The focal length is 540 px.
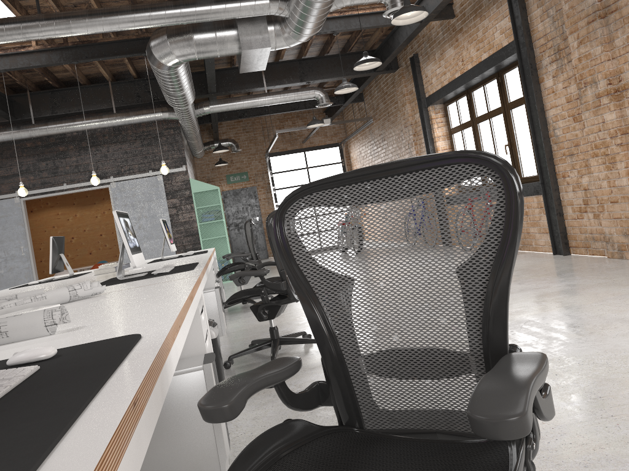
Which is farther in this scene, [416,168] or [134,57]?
[134,57]

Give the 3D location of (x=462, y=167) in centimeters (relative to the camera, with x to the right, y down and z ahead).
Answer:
(31, -9, 115)

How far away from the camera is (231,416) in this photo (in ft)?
3.37

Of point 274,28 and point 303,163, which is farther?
point 303,163

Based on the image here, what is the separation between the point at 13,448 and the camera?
2.17 ft

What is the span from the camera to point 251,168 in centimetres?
1561

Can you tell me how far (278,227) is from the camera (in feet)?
4.40

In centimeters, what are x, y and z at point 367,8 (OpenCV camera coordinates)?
(88, -333, 905)

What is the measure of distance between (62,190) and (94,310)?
8727 millimetres

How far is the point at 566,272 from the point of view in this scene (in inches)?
212

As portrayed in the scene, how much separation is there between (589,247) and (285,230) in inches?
225

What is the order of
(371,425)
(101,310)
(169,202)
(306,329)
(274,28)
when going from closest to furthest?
(371,425), (101,310), (306,329), (274,28), (169,202)

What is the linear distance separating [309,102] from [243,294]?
1011 centimetres

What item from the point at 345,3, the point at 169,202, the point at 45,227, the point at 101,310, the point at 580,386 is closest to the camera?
the point at 101,310

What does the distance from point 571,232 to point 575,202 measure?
0.39 metres

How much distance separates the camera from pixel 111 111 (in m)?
10.2

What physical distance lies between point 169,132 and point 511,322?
8.03 m

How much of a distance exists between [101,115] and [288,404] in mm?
9357

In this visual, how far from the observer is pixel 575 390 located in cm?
247

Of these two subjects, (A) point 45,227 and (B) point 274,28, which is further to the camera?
(A) point 45,227

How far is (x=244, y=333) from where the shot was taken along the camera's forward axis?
513 centimetres

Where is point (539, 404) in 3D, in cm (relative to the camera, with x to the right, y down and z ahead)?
(40, 35, 97)

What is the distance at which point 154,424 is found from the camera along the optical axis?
3.11 feet
